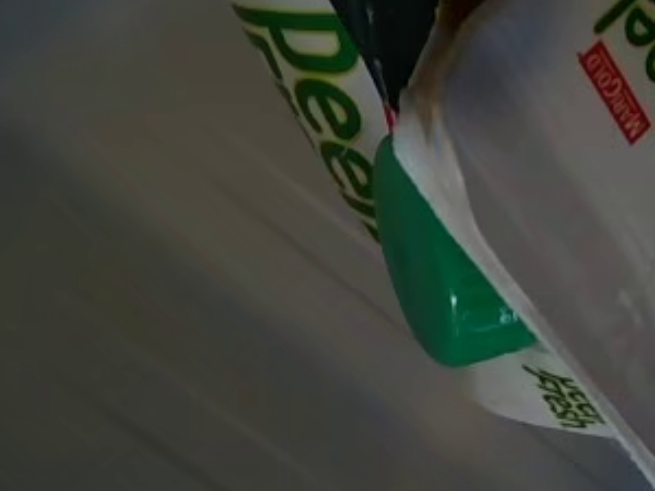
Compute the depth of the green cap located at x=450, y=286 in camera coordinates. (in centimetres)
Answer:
approximately 9.3cm
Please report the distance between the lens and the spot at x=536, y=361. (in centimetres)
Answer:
approximately 10.6cm
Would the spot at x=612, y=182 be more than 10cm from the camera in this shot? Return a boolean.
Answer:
false
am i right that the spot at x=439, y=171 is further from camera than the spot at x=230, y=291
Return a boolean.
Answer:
false
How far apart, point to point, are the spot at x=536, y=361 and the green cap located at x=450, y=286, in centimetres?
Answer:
approximately 2.1cm
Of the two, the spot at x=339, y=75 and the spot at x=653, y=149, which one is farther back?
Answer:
the spot at x=339, y=75
